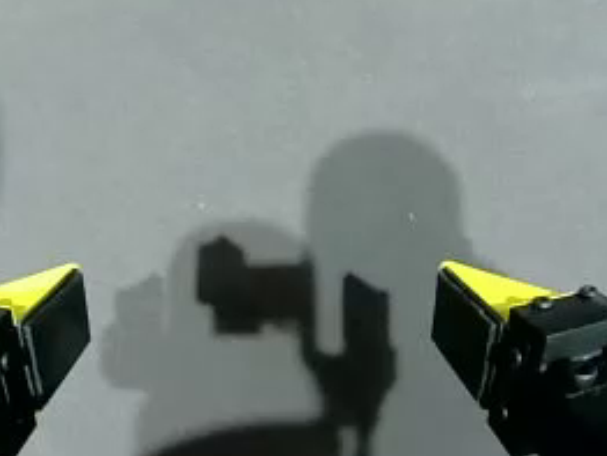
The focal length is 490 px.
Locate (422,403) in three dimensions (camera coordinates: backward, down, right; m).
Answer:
(-0.231, 0.090, 0.059)

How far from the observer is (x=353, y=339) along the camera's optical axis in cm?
23.1

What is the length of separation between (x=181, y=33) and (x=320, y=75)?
0.08 m

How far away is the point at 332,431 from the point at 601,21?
269 millimetres

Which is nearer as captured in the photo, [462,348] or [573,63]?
[462,348]

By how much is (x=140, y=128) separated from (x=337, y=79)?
0.10 meters

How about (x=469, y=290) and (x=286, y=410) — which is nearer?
(x=469, y=290)

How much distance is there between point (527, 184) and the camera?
234mm

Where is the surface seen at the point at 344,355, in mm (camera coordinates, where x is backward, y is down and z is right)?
(-231, 62, 20)

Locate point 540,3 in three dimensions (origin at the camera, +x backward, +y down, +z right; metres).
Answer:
(-0.236, -0.119, 0.140)

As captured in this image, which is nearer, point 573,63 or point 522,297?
point 522,297

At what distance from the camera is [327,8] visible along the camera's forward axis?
0.771 ft

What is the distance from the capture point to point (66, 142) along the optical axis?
0.23 m

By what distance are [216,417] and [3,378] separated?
0.557 ft

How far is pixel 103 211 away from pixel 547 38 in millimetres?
256

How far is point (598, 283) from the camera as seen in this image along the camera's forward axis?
0.23 meters

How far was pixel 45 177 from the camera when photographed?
0.759 ft

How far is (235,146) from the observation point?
23.3cm

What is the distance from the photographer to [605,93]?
0.773 feet

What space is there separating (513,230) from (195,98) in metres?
0.17

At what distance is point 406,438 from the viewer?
0.755 feet
